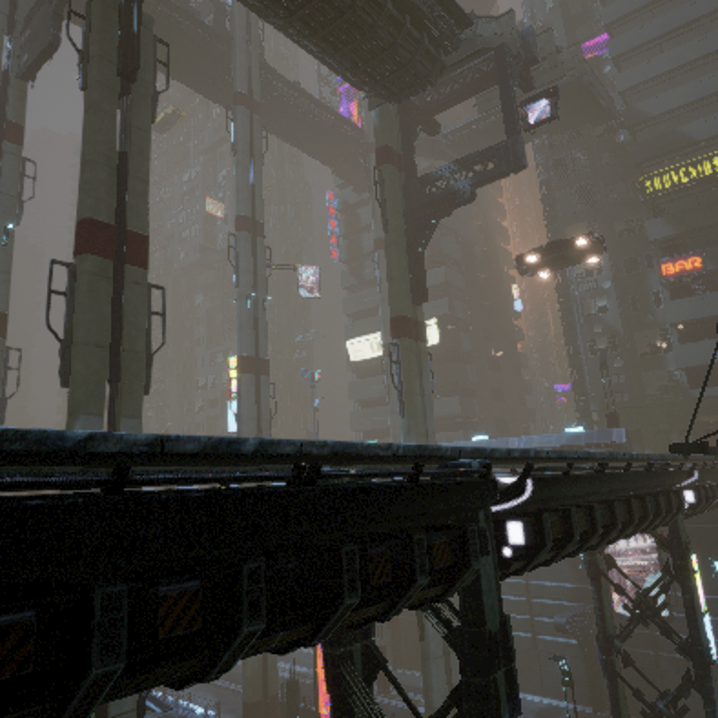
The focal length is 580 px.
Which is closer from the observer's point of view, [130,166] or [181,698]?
[130,166]

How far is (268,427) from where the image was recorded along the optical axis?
34.2 meters

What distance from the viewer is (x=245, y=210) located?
35666 mm

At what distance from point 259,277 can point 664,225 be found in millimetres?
28179

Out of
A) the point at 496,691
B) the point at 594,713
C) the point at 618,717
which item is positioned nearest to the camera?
the point at 496,691

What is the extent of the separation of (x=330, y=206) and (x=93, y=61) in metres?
46.4

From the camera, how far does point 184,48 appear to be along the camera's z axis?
37966 millimetres

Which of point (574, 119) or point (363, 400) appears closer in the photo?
point (574, 119)

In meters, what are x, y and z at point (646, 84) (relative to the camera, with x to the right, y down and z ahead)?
(20.62, -20.26, 44.66)

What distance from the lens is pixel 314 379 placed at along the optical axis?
49.5 meters

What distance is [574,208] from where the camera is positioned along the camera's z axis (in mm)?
48018

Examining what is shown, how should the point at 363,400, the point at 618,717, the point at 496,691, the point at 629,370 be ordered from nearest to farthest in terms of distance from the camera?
the point at 496,691 → the point at 618,717 → the point at 629,370 → the point at 363,400

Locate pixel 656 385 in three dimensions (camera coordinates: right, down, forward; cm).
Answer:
(2075, 168, 4471)

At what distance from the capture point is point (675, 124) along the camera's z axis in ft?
142

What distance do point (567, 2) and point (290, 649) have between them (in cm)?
5986

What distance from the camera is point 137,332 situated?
1598 centimetres

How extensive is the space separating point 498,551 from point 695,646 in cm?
1289

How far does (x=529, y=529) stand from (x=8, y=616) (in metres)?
8.14

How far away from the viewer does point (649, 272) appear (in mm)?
45694

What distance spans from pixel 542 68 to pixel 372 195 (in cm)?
1672

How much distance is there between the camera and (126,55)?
650 inches

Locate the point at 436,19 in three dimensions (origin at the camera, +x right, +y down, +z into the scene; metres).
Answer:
(2.95, -13.60, 23.08)

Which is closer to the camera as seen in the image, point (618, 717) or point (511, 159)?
point (618, 717)
